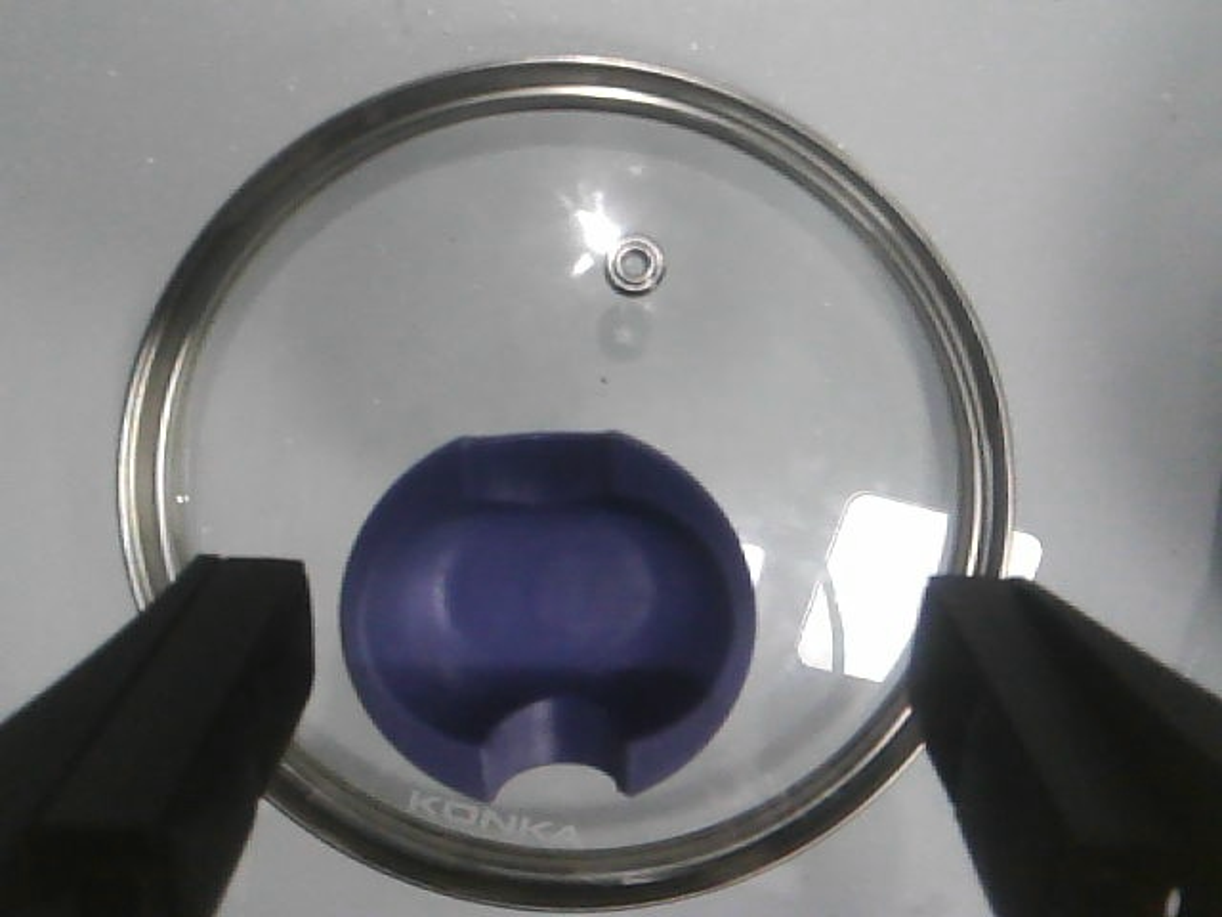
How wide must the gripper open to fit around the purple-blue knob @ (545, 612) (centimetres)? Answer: 6.1
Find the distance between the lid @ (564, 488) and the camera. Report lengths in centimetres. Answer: 14.0
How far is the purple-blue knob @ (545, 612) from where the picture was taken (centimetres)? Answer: 14.6
